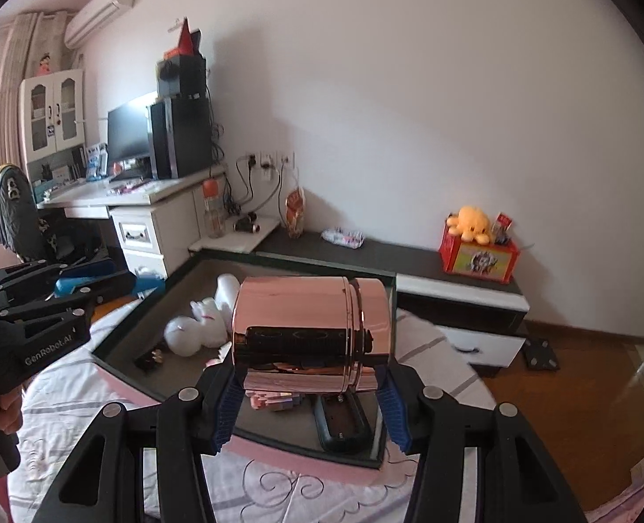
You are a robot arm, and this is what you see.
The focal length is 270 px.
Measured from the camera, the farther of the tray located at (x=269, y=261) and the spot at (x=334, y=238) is the spot at (x=334, y=238).
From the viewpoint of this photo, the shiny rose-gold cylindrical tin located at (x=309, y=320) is 0.085 metres away.
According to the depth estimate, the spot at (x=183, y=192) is 1.011 metres from the camera.
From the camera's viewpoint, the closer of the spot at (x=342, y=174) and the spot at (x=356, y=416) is the spot at (x=356, y=416).
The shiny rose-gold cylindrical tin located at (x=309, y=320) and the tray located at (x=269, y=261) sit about 0.281 metres from each other.
